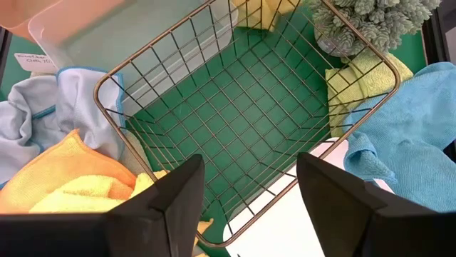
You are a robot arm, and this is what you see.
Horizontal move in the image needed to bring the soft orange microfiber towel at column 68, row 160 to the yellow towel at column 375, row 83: right.
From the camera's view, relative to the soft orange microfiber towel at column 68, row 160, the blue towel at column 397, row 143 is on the right.
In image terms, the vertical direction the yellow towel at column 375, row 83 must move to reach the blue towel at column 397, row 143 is down.
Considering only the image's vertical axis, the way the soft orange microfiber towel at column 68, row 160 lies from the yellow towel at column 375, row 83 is down.
